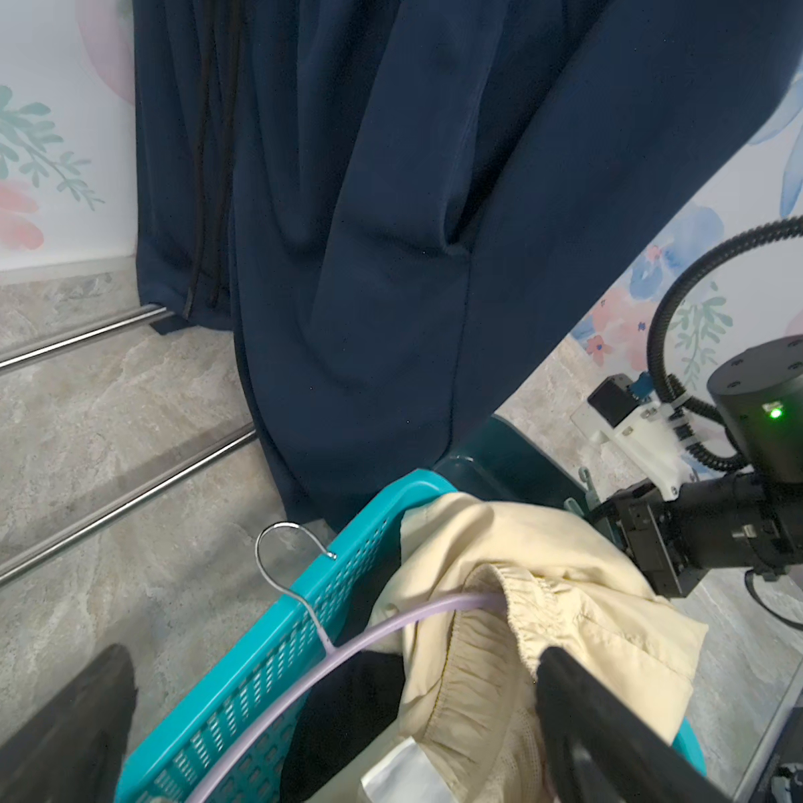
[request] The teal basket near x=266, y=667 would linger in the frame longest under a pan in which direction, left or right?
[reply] left
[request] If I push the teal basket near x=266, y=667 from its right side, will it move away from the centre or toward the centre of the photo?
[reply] away from the centre
